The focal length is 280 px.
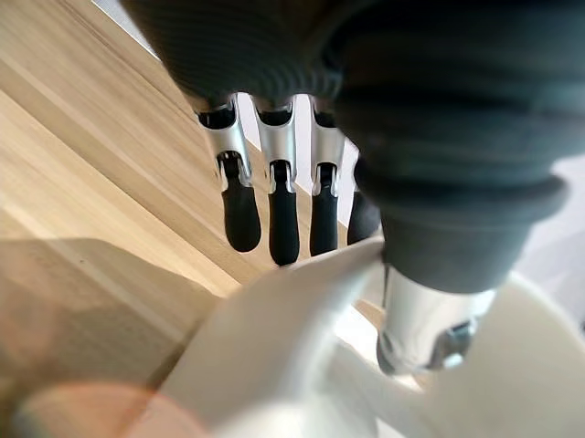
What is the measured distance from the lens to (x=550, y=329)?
0.122 meters

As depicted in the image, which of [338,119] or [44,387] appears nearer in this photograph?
[338,119]

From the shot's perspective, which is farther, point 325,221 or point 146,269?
point 325,221

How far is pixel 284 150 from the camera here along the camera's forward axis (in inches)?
4.72

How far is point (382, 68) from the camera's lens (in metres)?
0.049

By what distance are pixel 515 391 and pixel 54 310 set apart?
0.200 metres

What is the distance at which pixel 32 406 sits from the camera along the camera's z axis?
3.24 inches

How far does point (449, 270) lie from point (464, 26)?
4.6 cm

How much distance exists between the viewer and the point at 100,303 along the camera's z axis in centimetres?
9.7

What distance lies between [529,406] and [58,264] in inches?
8.36

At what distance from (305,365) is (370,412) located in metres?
0.059

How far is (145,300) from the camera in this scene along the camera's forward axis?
0.337 ft

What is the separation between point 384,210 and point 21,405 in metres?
0.121

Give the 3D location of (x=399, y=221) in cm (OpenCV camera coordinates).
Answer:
(2.2, -0.1, 6.1)

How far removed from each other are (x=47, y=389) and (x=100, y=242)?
1.95 inches

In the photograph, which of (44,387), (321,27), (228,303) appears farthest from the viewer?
(228,303)

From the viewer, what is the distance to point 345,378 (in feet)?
0.450

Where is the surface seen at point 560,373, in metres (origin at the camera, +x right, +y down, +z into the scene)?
(0.118, 0.067, 0.124)

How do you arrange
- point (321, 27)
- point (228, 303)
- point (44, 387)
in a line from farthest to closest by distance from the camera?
point (228, 303)
point (44, 387)
point (321, 27)

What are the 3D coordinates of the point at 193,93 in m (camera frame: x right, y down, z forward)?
(-0.030, -0.037, 0.075)

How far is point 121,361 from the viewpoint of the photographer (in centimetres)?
9.5

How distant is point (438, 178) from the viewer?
5.3 cm

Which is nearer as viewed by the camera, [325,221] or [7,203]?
[7,203]
